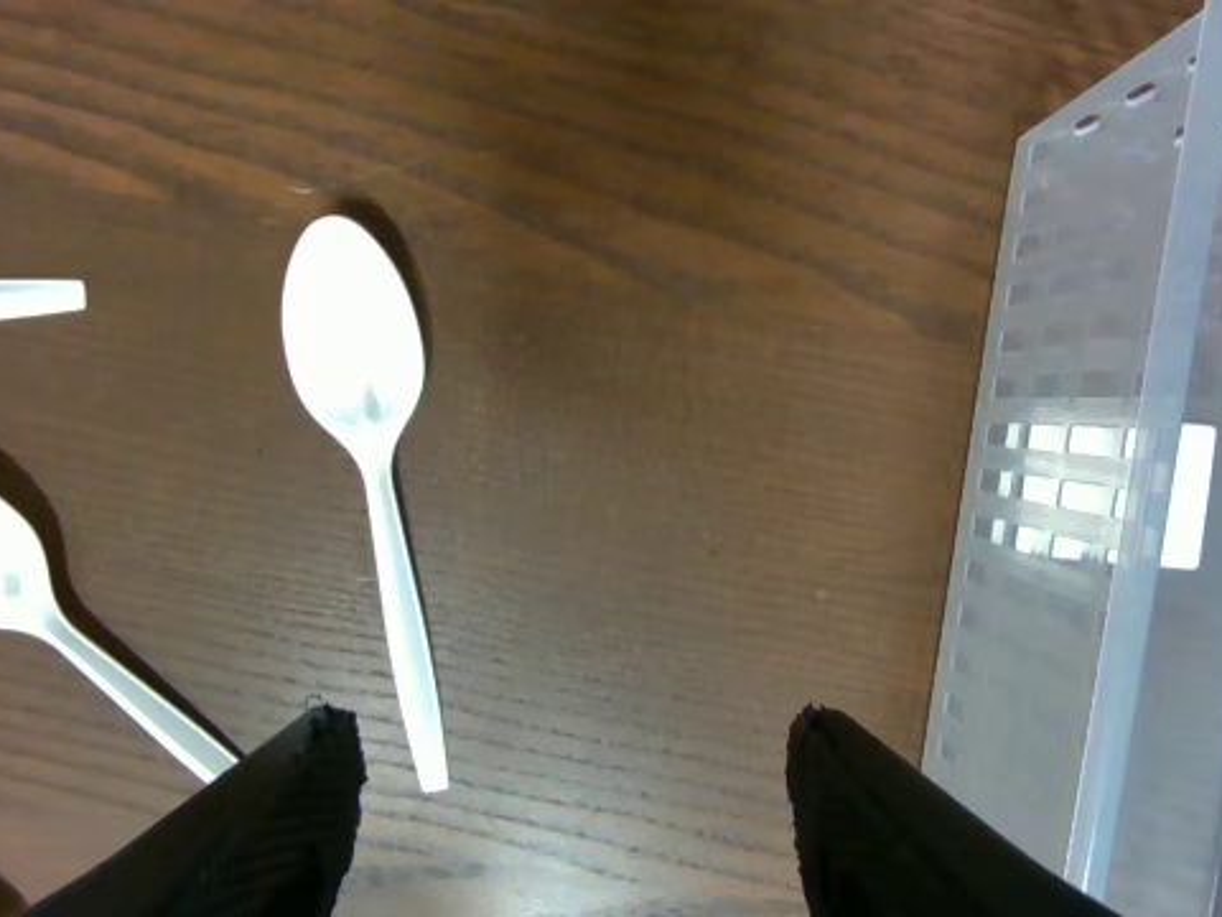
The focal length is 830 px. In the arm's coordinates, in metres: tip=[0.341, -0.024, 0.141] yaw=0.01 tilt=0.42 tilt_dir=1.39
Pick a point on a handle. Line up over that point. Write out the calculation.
Handle: pixel (393, 564)
Spot straight below the gripper: (523, 552)
Error right in the picture: about -0.038 m
Error up in the picture: about -0.004 m
Picture right, in the arm's axes = (cos(yaw), sin(yaw)) = (cos(0.01), sin(0.01)) = (1.000, 0.010)
Picture up, in the arm's axes = (-sin(yaw), cos(yaw)) = (-0.010, 1.000)
Move = error right * picture right + error up * picture up = -0.038 * (1.000, 0.010) + (-0.004) * (-0.010, 1.000) = (-0.038, -0.004) m
New position = tip + move = (0.341, -0.024) + (-0.038, -0.004) = (0.303, -0.028) m
Length of the move = sqrt((-0.038)^2 + (-0.004)^2) = 0.038 m
Lined up already (within 0.02 m)? 0.038 >= 0.02, so no
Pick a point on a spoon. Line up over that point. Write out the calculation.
Spoon: pixel (352, 345)
Spot straight below the gripper: (523, 552)
Error right in the picture: about -0.048 m
Error up in the picture: about 0.059 m
Picture right, in the arm's axes = (cos(yaw), sin(yaw)) = (cos(0.01), sin(0.01)) = (1.000, 0.010)
Picture up, in the arm's axes = (-sin(yaw), cos(yaw)) = (-0.010, 1.000)
Move = error right * picture right + error up * picture up = -0.048 * (1.000, 0.010) + 0.059 * (-0.010, 1.000) = (-0.049, 0.059) m
New position = tip + move = (0.341, -0.024) + (-0.049, 0.059) = (0.292, 0.035) m
Length of the move = sqrt((-0.049)^2 + 0.059^2) = 0.077 m
Lined up already (within 0.02 m)? 0.077 >= 0.02, so no
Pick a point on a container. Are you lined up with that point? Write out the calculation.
Container: pixel (1190, 648)
Spot straight below the gripper: (523, 552)
Error right in the picture: about 0.213 m
Error up in the picture: about -0.032 m
Picture right, in the arm's axes = (cos(yaw), sin(yaw)) = (cos(0.01), sin(0.01)) = (1.000, 0.010)
Picture up, in the arm's axes = (-sin(yaw), cos(yaw)) = (-0.010, 1.000)
Move = error right * picture right + error up * picture up = 0.213 * (1.000, 0.010) + (-0.032) * (-0.010, 1.000) = (0.213, -0.030) m
New position = tip + move = (0.341, -0.024) + (0.213, -0.030) = (0.554, -0.054) m
Length of the move = sqrt(0.213^2 + (-0.030)^2) = 0.215 m
Lined up (within 0.02 m)? 0.215 >= 0.02, so no
